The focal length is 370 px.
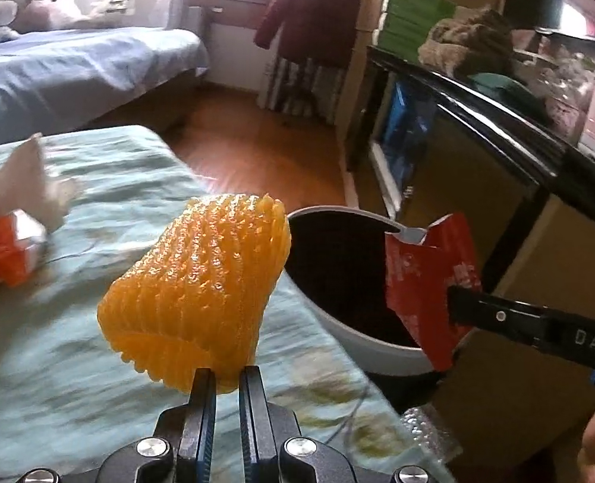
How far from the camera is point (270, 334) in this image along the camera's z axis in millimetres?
211

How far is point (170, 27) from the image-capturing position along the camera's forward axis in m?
1.640

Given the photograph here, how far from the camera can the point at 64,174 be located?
293 millimetres

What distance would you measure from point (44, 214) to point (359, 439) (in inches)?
9.59

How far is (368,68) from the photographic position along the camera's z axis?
4.882ft

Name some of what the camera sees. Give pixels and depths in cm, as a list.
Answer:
- blue bed (2, 72): 50.7 cm

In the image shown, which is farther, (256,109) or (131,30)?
(256,109)

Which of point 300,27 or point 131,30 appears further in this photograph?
point 300,27

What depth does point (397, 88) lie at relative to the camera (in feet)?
3.645

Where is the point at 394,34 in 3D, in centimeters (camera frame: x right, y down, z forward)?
(46.4, -90.6, 139.7)

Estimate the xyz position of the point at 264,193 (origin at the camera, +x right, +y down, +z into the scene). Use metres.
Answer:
(-0.127, -0.189, 1.432)

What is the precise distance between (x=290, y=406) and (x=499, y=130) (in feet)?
1.490

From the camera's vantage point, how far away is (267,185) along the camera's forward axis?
1493mm

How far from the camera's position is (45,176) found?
0.206 metres

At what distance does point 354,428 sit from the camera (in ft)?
0.562

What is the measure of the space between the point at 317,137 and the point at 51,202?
2.117 meters

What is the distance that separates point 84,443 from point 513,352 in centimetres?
50.2

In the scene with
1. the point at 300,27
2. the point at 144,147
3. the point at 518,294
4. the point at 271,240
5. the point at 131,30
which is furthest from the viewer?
the point at 300,27
